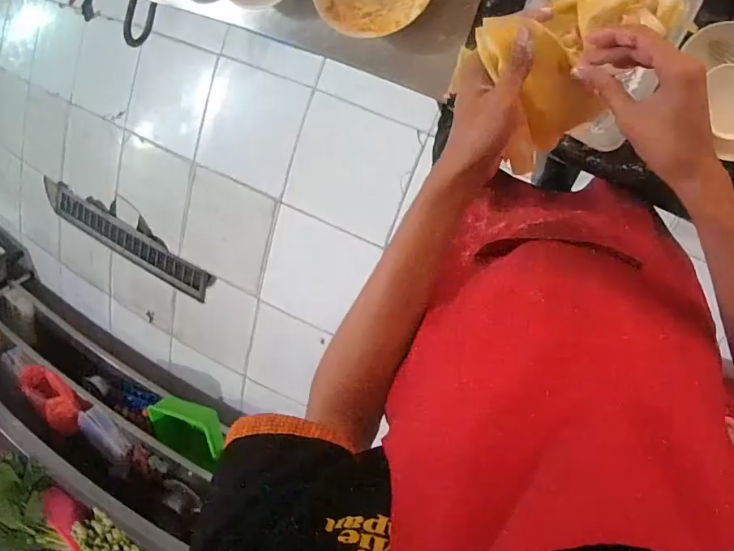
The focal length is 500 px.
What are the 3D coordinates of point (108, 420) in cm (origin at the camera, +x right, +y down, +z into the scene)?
(-110.8, 58.0, 182.0)

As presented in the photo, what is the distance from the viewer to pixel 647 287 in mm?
387

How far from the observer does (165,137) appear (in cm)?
174.0

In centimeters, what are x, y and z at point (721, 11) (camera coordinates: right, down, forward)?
(42.2, -34.2, 44.7)

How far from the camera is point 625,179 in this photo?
0.569 m

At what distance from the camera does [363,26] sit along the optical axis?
0.567 metres

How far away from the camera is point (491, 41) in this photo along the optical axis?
365mm

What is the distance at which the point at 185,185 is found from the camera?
178.5cm

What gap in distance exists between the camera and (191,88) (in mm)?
1685

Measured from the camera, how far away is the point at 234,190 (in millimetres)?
1736

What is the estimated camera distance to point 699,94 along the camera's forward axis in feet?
0.959

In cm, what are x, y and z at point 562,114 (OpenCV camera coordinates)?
(16.6, -14.3, 39.7)
